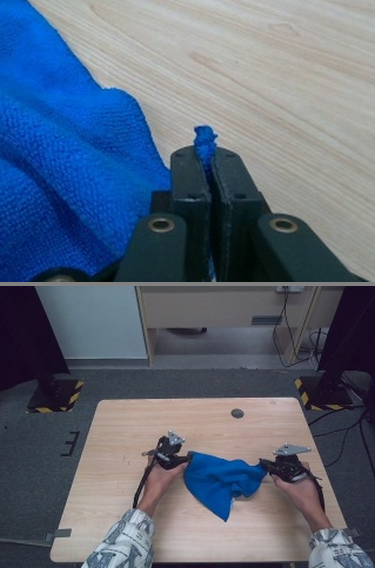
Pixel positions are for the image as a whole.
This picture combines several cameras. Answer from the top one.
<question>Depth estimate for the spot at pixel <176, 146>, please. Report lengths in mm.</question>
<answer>170</answer>
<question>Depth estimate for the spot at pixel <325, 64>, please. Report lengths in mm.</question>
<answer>206</answer>
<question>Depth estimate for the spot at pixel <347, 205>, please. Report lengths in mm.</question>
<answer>152</answer>
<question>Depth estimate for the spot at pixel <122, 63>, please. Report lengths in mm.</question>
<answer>205</answer>
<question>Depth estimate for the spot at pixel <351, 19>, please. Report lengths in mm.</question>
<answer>232</answer>
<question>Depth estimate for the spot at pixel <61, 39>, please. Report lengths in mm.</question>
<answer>212</answer>
